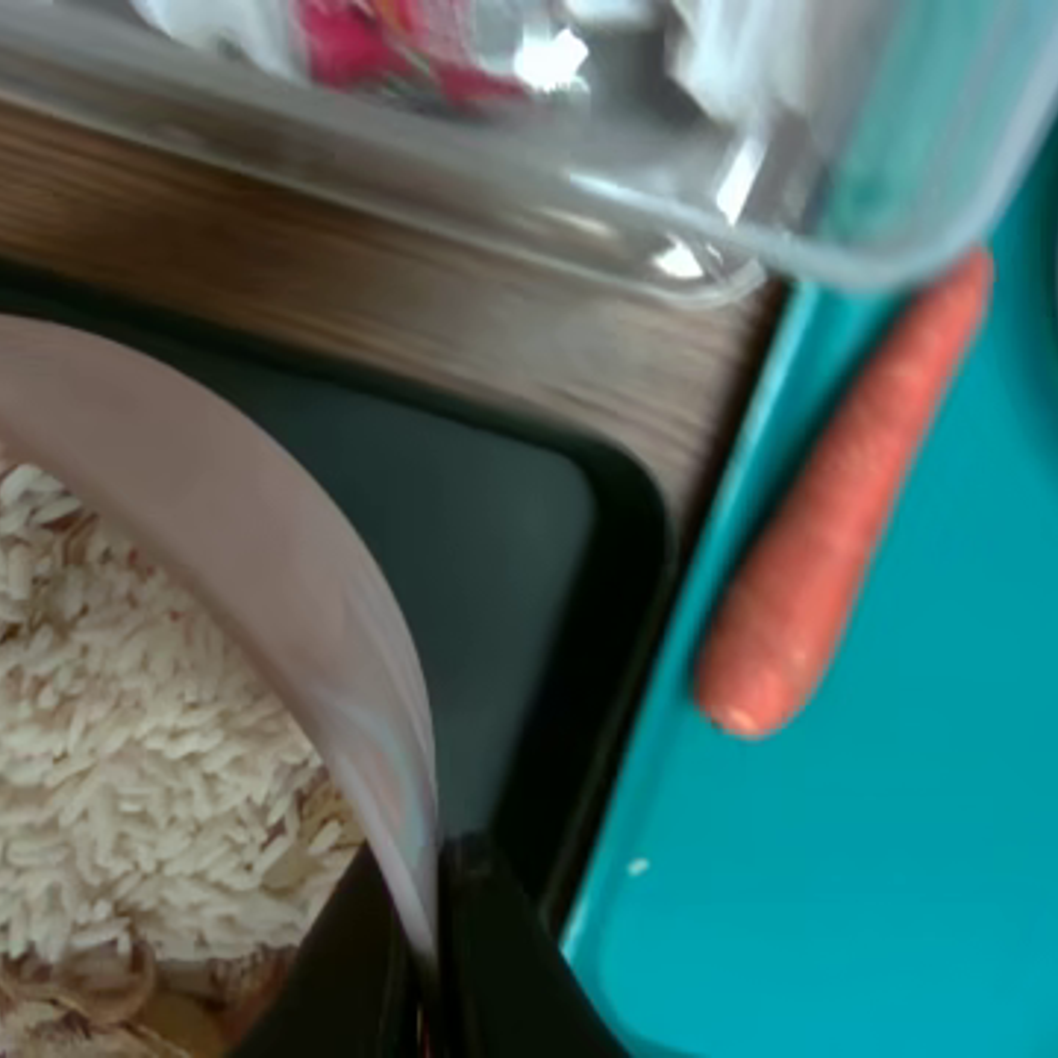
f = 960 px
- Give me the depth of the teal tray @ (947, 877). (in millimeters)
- 274 millimeters
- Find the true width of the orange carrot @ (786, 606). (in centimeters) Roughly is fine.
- 2 centimeters
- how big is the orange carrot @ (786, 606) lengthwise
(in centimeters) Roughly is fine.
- 12 centimeters
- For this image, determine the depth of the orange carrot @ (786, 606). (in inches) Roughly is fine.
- 9 inches
